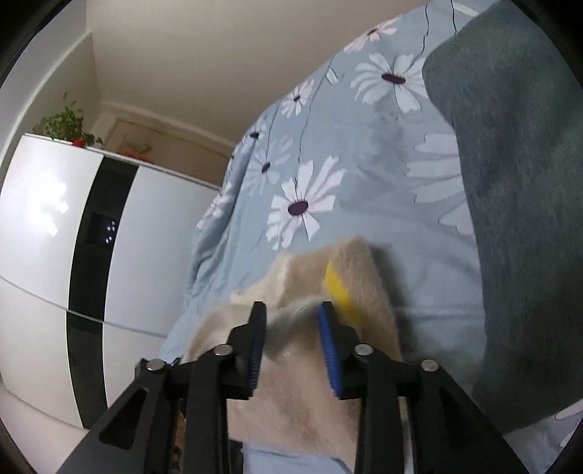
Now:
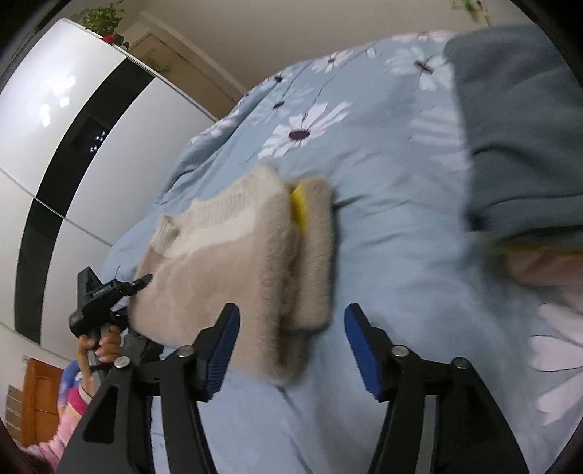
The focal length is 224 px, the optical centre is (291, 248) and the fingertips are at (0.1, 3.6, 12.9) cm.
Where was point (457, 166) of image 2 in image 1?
[471, 226]
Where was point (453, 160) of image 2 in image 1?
[466, 216]
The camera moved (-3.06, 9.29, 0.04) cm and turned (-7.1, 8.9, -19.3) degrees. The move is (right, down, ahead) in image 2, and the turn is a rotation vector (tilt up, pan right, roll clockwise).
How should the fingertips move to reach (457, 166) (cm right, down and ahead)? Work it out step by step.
Match in image 1: (471, 226)
Lens distortion: too large to triangulate
Depth by eye ≈ 17.2 cm
Right of the camera ≈ 17.2 cm
Down from the camera ≈ -8.5 cm
Offset = (right, down, depth) - fingertips = (17.2, -8.5, 17.2) - (0.1, 3.6, 12.9) = (17.1, -12.1, 4.3) cm
Would the fingertips close on that exact spot? no
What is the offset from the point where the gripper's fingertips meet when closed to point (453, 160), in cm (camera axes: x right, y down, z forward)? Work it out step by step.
Match in image 1: (466, 216)
Lens distortion: too large to triangulate
Depth by eye ≈ 17.8 cm
Right of the camera ≈ 17.2 cm
Down from the camera ≈ -9.4 cm
Offset = (right, down, depth) - fingertips = (17.2, -9.4, 17.8) - (0.1, 3.6, 12.9) = (17.1, -13.0, 4.9) cm
Would the fingertips close on that exact spot? no
